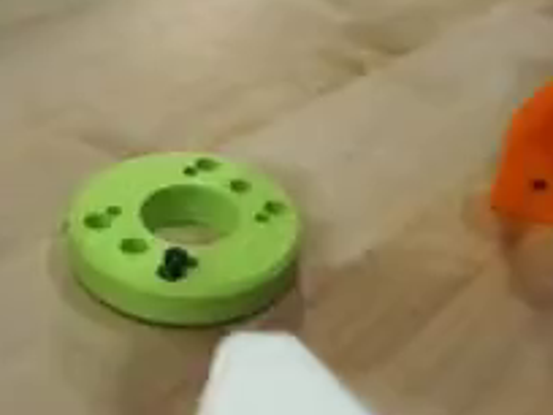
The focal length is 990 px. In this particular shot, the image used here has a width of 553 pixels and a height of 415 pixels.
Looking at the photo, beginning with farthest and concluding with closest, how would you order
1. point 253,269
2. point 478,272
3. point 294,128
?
point 294,128 → point 478,272 → point 253,269

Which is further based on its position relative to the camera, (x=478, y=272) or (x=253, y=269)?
(x=478, y=272)

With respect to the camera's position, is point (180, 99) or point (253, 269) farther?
point (180, 99)

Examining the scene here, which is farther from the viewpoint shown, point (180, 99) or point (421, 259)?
point (180, 99)

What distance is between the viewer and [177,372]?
1.202 ft

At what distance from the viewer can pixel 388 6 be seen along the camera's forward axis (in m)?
0.620

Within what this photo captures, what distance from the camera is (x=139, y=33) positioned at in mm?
551

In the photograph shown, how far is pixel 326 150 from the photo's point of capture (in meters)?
0.488

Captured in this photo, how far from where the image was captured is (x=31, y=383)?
35.6 centimetres

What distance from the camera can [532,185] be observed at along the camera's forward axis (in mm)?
450

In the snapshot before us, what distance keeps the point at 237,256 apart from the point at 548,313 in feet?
0.444

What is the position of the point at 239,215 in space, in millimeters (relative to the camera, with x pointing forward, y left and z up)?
(408, 13, -3)

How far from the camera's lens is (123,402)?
35.3 centimetres

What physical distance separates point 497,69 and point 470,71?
2.0 cm

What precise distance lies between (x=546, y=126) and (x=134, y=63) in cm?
21.6

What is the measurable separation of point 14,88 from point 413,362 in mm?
237

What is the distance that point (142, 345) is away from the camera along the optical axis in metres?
0.374

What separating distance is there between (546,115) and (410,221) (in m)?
0.079

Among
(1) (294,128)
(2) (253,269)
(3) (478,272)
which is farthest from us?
(1) (294,128)

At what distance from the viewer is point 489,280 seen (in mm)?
424

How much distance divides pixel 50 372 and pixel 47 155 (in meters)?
0.126

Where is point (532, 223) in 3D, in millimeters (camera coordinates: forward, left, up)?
(460, -122, -8)

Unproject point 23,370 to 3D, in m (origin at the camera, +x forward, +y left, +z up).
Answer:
(0.361, 0.084, -0.056)
